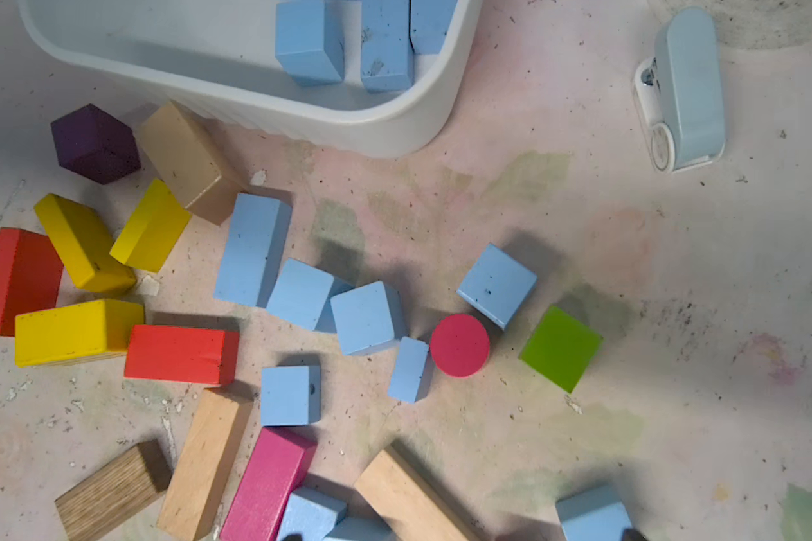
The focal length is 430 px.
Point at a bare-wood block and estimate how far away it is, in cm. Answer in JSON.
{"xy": [117, 492], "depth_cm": 24.7}
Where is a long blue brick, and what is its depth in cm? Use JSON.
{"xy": [262, 214], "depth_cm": 25.6}
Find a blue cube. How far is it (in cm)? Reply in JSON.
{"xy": [593, 514], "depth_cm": 20.1}
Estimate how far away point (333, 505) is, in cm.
23.7
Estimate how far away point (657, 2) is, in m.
0.253
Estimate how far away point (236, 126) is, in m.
0.282
